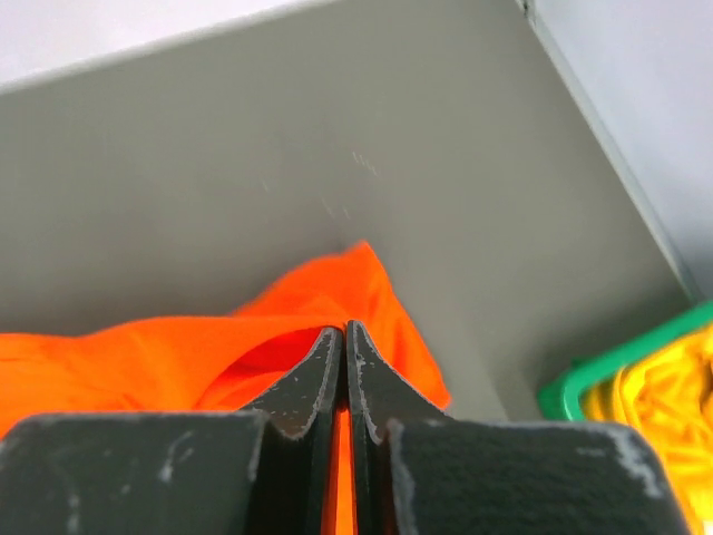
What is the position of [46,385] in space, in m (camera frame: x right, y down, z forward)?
(-0.189, 0.069, 0.262)

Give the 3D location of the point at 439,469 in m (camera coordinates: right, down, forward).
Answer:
(0.006, 0.014, 0.031)

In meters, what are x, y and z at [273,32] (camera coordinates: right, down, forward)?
(-0.071, -0.204, 0.372)

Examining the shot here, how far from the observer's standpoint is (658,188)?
42.2 cm

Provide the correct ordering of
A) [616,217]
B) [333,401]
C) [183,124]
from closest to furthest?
[333,401] < [183,124] < [616,217]

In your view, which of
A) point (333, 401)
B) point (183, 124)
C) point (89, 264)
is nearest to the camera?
point (333, 401)

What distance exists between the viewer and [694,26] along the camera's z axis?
342 millimetres

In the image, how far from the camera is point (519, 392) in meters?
0.33

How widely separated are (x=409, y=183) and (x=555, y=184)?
0.13 meters

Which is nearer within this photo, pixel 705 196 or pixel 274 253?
pixel 274 253

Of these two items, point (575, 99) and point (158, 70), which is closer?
point (158, 70)

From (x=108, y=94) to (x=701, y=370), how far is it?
0.49 m

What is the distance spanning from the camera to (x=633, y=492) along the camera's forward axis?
30 millimetres

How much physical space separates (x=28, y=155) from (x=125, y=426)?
1.250 feet

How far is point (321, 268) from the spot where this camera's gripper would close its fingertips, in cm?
17.9

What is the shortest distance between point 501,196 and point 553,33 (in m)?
0.23

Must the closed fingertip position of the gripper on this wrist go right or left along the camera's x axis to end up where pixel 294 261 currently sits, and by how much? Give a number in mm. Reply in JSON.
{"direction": "left", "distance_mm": 43}

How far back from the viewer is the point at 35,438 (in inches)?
1.27

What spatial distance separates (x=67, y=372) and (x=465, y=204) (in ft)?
1.00

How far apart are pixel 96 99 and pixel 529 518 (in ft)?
1.33

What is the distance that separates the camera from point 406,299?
33.4cm

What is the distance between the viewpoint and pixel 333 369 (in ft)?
0.33

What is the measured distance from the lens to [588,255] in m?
0.36

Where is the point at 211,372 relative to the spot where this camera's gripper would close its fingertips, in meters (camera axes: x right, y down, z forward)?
(-0.082, 0.040, 0.109)

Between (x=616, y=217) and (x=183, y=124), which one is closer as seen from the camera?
(x=183, y=124)

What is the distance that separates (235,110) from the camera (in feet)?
1.15

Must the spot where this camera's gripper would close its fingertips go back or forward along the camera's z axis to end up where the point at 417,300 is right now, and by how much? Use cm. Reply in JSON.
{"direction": "forward", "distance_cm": 18.6}
